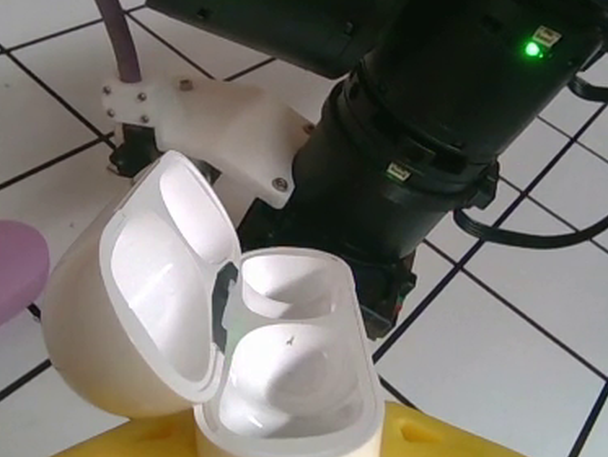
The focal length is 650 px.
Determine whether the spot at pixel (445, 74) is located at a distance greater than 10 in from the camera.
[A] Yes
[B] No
[B]
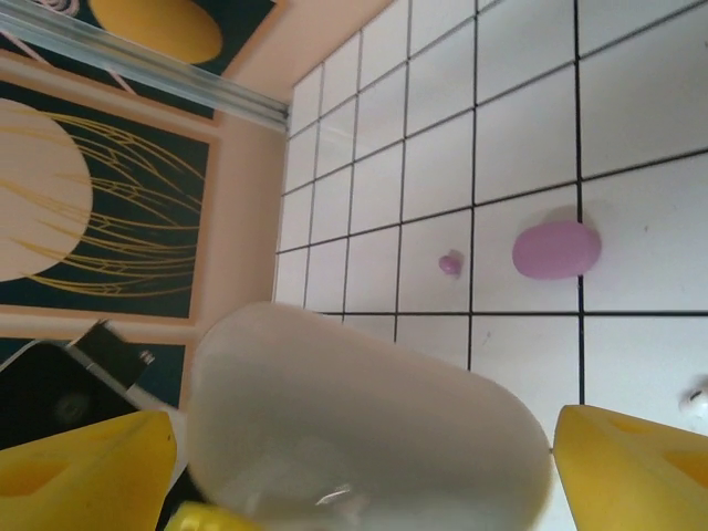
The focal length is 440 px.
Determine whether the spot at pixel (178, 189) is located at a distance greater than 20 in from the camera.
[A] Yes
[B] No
[A]
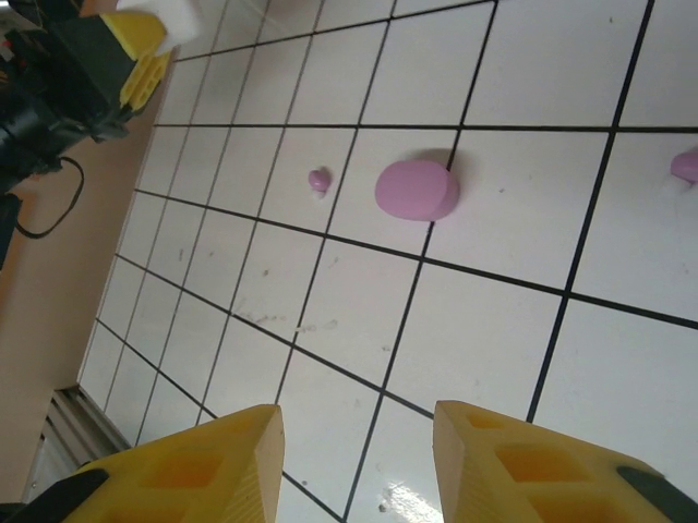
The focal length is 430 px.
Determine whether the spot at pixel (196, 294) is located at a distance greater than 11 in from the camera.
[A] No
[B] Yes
[B]
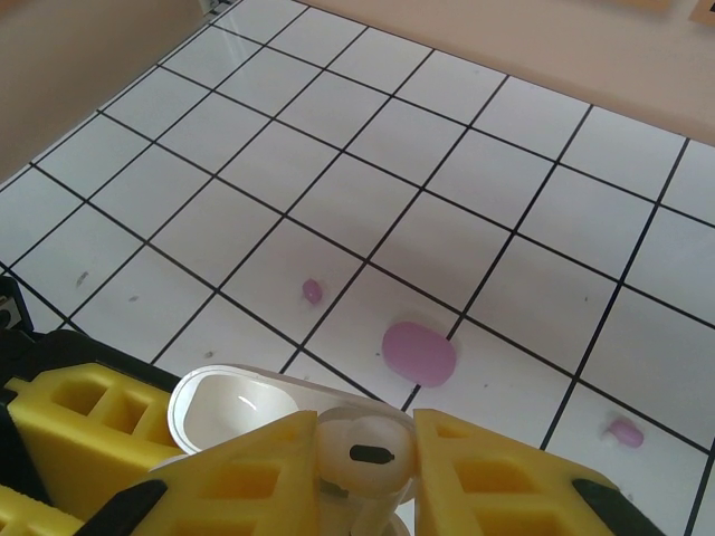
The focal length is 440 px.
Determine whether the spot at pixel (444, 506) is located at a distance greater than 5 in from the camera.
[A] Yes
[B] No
[B]
